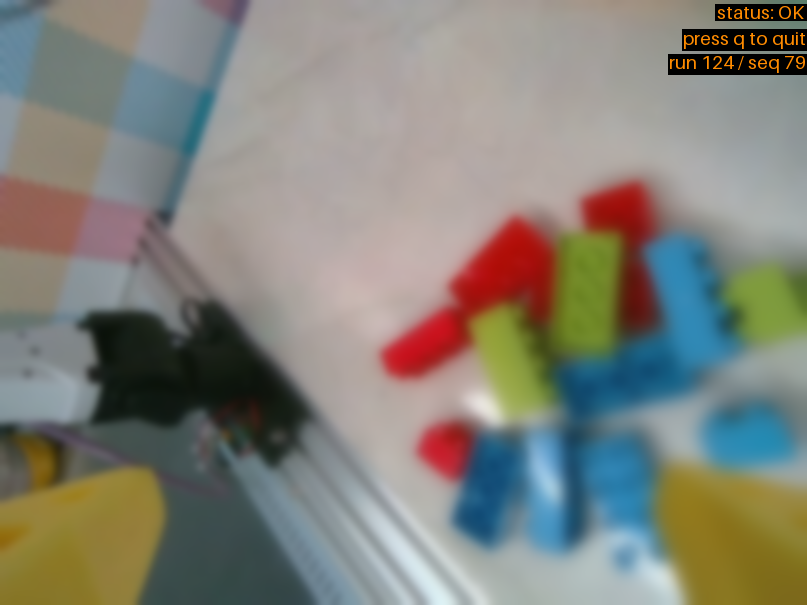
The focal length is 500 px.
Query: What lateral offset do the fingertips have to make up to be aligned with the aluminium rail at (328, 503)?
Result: left: 6.0 cm
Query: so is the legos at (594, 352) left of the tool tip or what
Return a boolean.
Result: false
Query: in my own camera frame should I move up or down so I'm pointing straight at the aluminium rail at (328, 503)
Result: down
